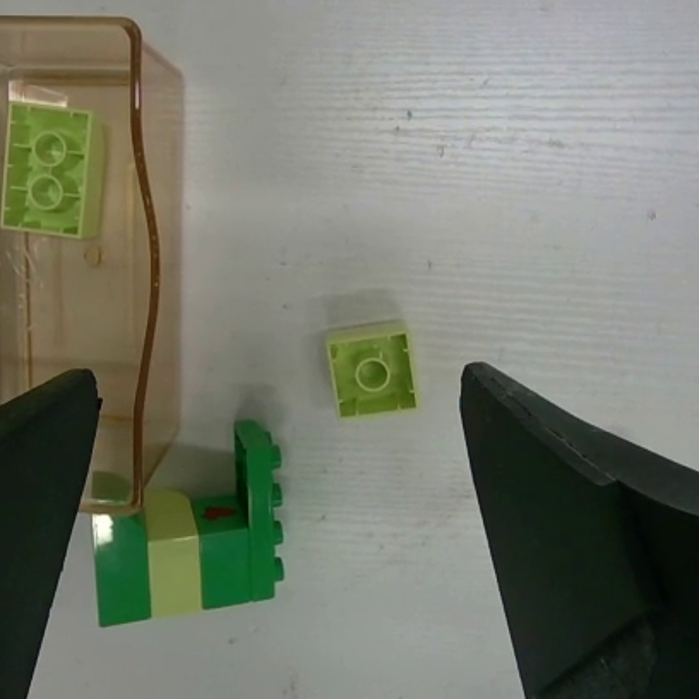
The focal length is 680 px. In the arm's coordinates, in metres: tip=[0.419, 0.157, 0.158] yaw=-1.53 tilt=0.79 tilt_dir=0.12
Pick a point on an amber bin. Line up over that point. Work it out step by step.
Amber bin: at (36, 305)
Going straight down, the gripper lands at: (315, 314)
Error right in the picture ≈ -0.117 m
Error up in the picture ≈ 0.004 m
Picture right, in the arm's axes = (cos(yaw), sin(yaw)) = (cos(-1.53), sin(-1.53)) = (0.041, -0.999)
Picture up, in the arm's axes = (-sin(yaw), cos(yaw)) = (0.999, 0.041)
Move = error right * picture right + error up * picture up = -0.117 * (0.041, -0.999) + 0.004 * (0.999, 0.041) = (-0.001, 0.117) m
New position = tip + move = (0.419, 0.157) + (-0.001, 0.117) = (0.418, 0.274) m
Distance to move = sqrt((-0.001)^2 + 0.117^2) = 0.117 m
Lined up before moving (within 0.02 m)? 0.117 >= 0.02, so no
